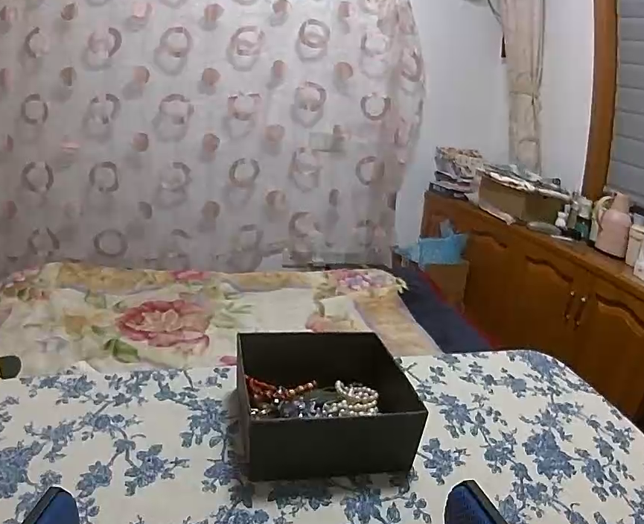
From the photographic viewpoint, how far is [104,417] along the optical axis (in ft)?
1.113

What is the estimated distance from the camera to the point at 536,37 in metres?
1.964

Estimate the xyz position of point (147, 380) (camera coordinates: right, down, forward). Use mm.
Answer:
(-165, 109, 400)

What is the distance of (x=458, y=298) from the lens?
81.28 inches

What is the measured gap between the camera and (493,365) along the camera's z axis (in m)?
0.505

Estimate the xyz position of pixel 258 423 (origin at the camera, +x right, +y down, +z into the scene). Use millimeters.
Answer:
(-40, 102, 277)

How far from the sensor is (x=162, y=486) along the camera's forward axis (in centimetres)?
27.6

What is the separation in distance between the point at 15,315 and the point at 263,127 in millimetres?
1427

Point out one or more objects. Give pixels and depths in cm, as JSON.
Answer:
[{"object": "floral cover", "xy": [189, 306], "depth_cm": 124.6}, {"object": "black open box", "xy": [330, 441], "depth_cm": 29.4}]

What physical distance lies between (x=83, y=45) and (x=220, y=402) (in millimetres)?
1993

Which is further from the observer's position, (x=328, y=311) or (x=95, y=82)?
(x=95, y=82)

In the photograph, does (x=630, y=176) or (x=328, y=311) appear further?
(x=630, y=176)

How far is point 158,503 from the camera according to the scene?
260 mm

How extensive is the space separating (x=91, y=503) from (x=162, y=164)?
1939mm

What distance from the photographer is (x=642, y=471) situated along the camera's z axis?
33.5 centimetres

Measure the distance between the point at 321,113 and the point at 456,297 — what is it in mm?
1060

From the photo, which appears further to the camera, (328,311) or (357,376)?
(328,311)

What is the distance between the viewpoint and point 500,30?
228.5 cm
